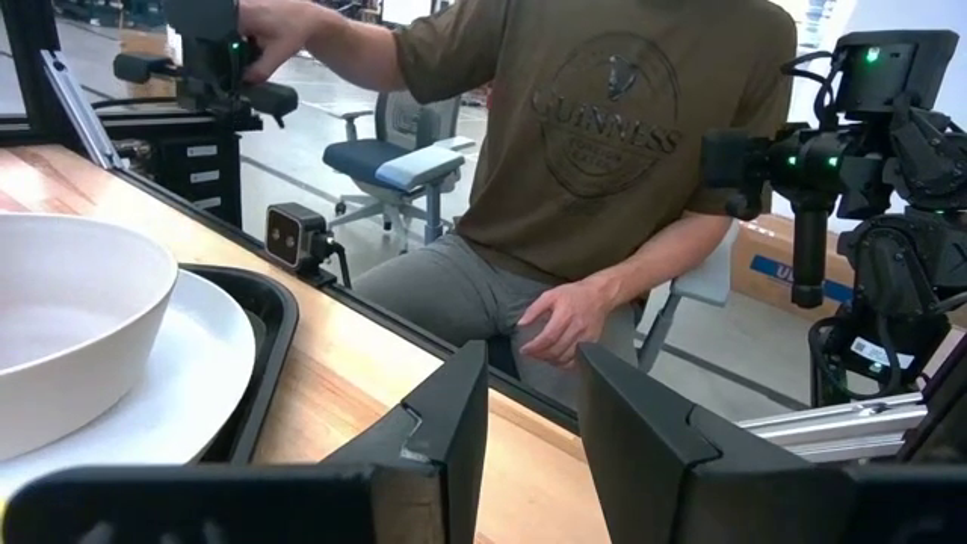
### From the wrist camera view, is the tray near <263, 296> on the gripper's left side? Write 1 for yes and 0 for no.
1

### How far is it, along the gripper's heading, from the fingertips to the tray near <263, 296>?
23.7 cm

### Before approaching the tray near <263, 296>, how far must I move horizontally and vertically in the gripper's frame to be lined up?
left by 17.7 cm; down by 8.2 cm

